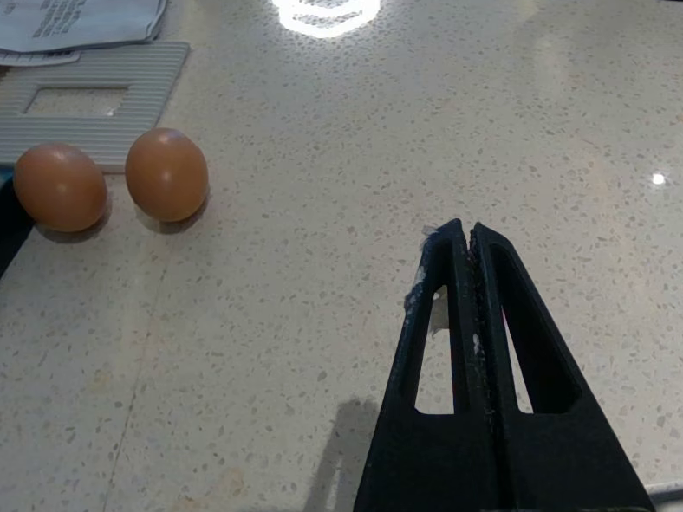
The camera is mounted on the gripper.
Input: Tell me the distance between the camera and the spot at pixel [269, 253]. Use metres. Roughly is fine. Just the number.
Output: 0.32
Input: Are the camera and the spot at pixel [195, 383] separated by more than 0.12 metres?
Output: Yes.
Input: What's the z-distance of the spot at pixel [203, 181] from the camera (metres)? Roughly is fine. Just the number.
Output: 0.34
